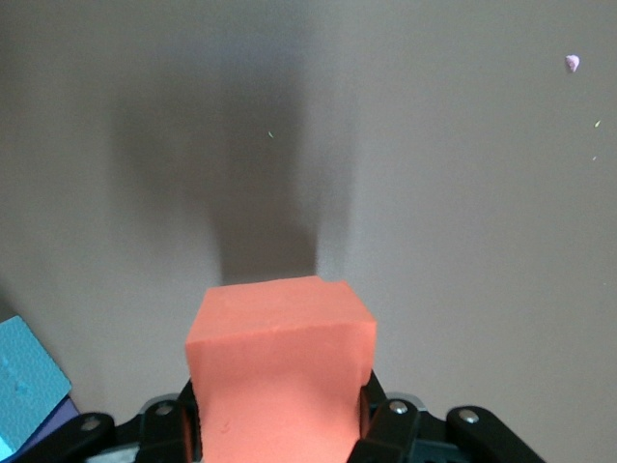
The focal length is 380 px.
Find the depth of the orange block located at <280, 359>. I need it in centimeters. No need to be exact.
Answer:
Approximately 12 centimeters
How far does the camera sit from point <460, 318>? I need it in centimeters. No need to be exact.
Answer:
Approximately 27 centimeters
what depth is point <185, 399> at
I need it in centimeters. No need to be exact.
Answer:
Approximately 12 centimeters
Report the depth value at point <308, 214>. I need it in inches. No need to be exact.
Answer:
Approximately 9 inches
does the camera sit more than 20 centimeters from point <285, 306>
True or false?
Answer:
False
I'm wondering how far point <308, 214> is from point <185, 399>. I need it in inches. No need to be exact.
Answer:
Approximately 6 inches
